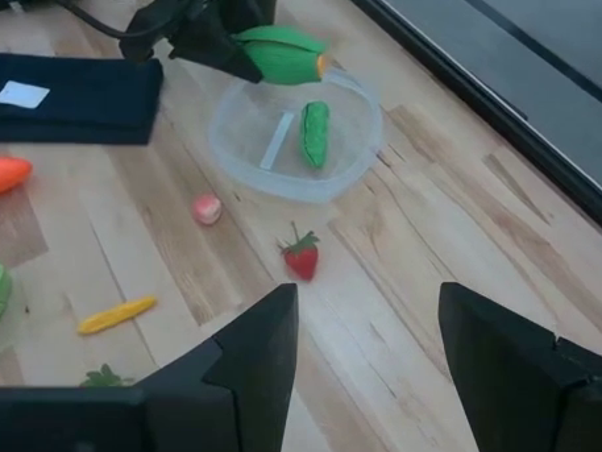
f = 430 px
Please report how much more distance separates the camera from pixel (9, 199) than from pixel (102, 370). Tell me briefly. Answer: Around 4.0 inches, I think.
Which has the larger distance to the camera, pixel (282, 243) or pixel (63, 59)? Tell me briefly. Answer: Probably pixel (63, 59).
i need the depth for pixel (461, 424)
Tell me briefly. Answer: 13.5 inches from the camera.
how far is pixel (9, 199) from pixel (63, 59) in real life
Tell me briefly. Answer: Estimated: 7.8 inches.
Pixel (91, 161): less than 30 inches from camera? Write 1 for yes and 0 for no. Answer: 1
